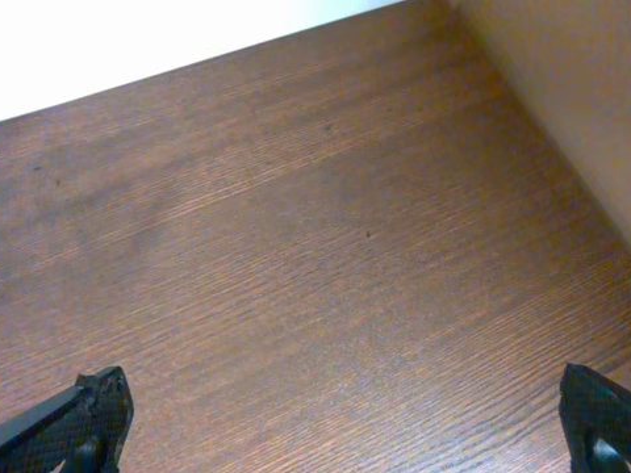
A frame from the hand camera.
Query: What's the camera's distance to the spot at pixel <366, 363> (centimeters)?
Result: Approximately 32.3 cm
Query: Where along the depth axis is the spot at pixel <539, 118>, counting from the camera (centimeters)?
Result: Approximately 41.1 cm
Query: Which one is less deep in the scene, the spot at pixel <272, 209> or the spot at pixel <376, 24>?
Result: The spot at pixel <272, 209>
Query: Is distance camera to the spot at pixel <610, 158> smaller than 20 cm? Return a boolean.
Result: False
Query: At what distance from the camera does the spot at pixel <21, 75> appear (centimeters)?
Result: Approximately 35.2 cm
